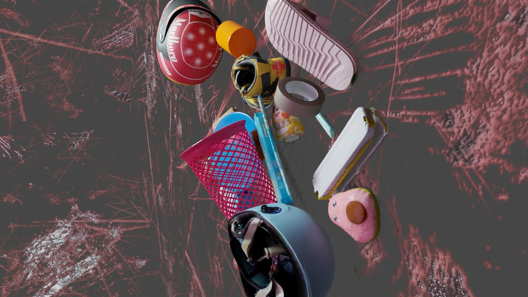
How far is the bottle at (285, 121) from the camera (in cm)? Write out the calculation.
Edges: (275, 102), (296, 140)
Real size across the view ≈ 9.4 cm
Apparent size = sqrt((296 - 275)^2 + (140 - 102)^2) = 43 px
Focal length ≈ 380 px
Distance from the camera = focal length * real size / apparent size = 380 * 9.4 / 43 = 83.1 cm
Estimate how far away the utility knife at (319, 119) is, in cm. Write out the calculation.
Edges: (306, 97), (334, 136)
Real size across the view ≈ 9.5 cm
Apparent size = sqrt((334 - 306)^2 + (136 - 97)^2) = 48 px
Distance from the camera = focal length * real size / apparent size = 380 * 9.5 / 48 = 75.2 cm
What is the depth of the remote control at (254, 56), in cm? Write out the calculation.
Edges: (256, 51), (251, 105)
Real size across the view ≈ 14.4 cm
Apparent size = sqrt((256 - 251)^2 + (105 - 51)^2) = 54 px
Distance from the camera = focal length * real size / apparent size = 380 * 14.4 / 54 = 101.3 cm
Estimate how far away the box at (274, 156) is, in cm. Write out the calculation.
Edges: (257, 96), (290, 204)
Real size across the view ≈ 25.1 cm
Apparent size = sqrt((290 - 257)^2 + (204 - 96)^2) = 113 px
Distance from the camera = focal length * real size / apparent size = 380 * 25.1 / 113 = 84.4 cm
